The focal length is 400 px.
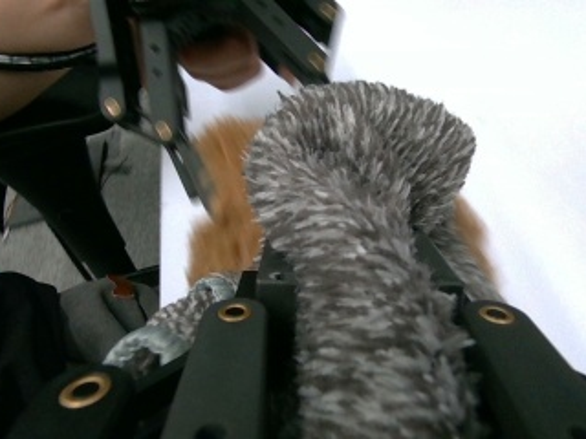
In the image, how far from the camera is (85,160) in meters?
0.415

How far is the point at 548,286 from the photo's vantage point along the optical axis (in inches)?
8.69

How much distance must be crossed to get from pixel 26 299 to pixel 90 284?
61mm

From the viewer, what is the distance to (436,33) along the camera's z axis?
1.201ft

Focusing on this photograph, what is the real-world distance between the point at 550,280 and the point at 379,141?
19.0 centimetres

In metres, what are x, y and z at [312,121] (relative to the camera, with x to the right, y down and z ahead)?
(0.004, -0.022, 0.091)

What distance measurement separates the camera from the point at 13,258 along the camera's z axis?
4.068 feet

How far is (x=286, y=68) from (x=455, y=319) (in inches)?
5.40

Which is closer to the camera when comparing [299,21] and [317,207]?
[317,207]

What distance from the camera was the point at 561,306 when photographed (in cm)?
21.4

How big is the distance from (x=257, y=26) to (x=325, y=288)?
0.452 ft

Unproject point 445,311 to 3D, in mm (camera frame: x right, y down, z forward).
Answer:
(28, 17, 73)

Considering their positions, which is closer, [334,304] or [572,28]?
[334,304]

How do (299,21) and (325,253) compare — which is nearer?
(325,253)

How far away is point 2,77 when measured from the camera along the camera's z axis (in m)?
0.294

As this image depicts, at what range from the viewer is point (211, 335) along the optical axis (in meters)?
0.067

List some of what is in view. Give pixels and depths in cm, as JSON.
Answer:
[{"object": "grey cloth", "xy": [363, 156], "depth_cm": 8.9}]

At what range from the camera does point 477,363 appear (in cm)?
6.3
